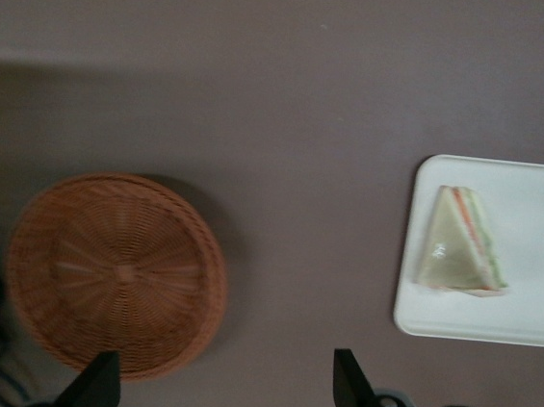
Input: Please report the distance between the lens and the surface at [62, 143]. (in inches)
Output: 20.5
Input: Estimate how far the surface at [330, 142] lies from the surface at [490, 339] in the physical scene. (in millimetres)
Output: 374
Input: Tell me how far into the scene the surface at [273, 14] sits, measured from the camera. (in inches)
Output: 19.2
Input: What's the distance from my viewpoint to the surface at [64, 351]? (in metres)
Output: 0.514
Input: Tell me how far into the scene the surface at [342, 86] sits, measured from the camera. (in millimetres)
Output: 497
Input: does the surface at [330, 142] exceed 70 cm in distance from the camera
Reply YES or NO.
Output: NO
